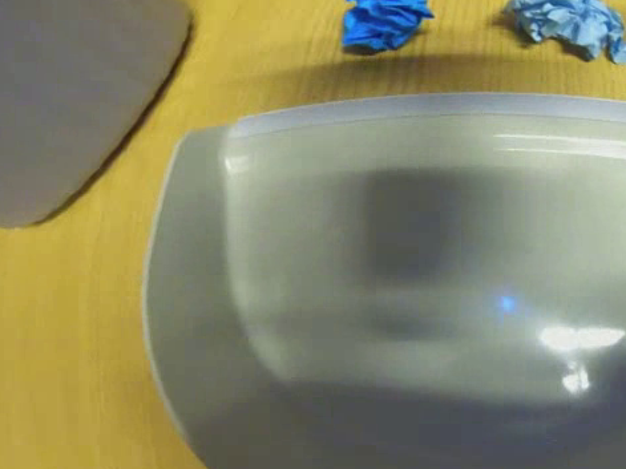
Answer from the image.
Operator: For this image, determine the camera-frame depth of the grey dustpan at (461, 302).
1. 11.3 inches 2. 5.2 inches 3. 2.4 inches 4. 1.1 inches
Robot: 2
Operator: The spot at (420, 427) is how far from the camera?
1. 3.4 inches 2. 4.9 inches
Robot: 2
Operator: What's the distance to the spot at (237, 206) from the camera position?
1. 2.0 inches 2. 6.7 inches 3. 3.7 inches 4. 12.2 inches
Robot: 2
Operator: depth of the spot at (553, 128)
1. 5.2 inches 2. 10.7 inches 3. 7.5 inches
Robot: 1
